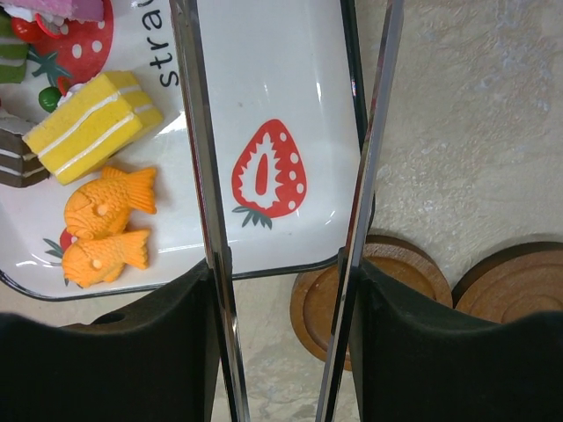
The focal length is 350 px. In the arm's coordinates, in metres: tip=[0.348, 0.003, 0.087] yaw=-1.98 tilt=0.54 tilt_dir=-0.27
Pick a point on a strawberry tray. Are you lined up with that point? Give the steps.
Strawberry tray: pixel (284, 120)
Spot straight below the gripper: (295, 201)
Error right in the image: about -0.006 m
Error up in the image: about 0.049 m
Image right, in the arm's axes = (cos(yaw), sin(yaw)) = (cos(-1.98), sin(-1.98)) = (-0.398, -0.917)
Image up, in the arm's axes = (-sin(yaw), cos(yaw)) = (0.917, -0.398)
Move = error right * image right + error up * image up = -0.006 * (-0.398, -0.917) + 0.049 * (0.917, -0.398) = (0.047, -0.014) m
Target = tip + move = (0.348, 0.003) + (0.047, -0.014) = (0.395, -0.011) m
Distance to move = sqrt(0.047^2 + (-0.014)^2) = 0.049 m
Lined up (within 0.02 m)? 0.049 >= 0.02, so no
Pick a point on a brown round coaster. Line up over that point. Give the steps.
Brown round coaster: pixel (399, 259)
Spot straight below the gripper: (295, 201)
Error right in the image: about 0.067 m
Error up in the image: about -0.035 m
Image right, in the arm's axes = (cos(yaw), sin(yaw)) = (cos(-1.98), sin(-1.98)) = (-0.398, -0.917)
Image up, in the arm's axes = (-sin(yaw), cos(yaw)) = (0.917, -0.398)
Move = error right * image right + error up * image up = 0.067 * (-0.398, -0.917) + (-0.035) * (0.917, -0.398) = (-0.059, -0.048) m
Target = tip + move = (0.348, 0.003) + (-0.059, -0.048) = (0.289, -0.045) m
Distance to move = sqrt((-0.059)^2 + (-0.048)^2) = 0.076 m
Lined up already (within 0.02 m)? 0.076 >= 0.02, so no
